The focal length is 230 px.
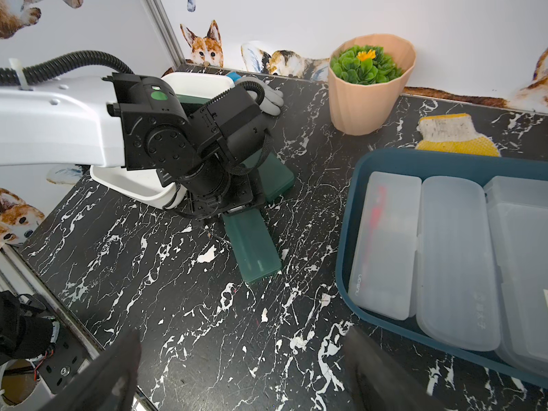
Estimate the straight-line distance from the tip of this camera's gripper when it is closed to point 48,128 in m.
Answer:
0.188

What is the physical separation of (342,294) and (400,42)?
417 millimetres

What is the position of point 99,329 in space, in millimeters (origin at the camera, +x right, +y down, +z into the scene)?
(-322, 214, 382)

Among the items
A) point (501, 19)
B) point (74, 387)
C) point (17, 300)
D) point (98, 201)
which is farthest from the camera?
point (98, 201)

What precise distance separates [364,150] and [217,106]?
1.150 ft

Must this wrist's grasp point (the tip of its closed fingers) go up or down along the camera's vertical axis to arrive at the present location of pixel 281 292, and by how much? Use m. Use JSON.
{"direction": "down", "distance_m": 0.082}

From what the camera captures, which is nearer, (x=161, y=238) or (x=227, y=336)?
(x=227, y=336)

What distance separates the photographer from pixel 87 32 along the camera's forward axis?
532mm

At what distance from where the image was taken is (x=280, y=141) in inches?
20.97

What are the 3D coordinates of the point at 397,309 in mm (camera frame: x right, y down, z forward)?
(149, 120, 307)

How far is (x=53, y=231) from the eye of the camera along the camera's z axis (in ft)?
1.638

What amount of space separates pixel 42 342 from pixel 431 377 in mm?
599

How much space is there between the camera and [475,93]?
527 mm

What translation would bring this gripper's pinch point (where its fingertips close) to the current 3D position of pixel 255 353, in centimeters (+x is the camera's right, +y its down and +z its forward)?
(-1.7, 15.7, 25.1)

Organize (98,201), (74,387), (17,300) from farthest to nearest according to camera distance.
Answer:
(98,201)
(17,300)
(74,387)

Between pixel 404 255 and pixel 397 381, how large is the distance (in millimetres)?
297

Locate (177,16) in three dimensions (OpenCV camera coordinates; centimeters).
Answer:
(-30.0, -54.3, 67.9)

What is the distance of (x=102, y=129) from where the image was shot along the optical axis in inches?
6.33

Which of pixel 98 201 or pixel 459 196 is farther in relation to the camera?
pixel 98 201

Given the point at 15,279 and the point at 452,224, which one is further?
the point at 15,279

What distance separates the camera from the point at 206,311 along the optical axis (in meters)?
0.379

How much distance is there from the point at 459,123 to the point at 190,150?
1.638ft

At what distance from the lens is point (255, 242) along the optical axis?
0.388 metres

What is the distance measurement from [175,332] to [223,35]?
734 mm

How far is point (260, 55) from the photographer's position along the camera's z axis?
0.665 m

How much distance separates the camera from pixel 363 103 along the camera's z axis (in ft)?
1.400

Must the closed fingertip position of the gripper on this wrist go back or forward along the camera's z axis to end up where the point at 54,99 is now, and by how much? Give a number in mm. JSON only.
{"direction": "forward", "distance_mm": 51}
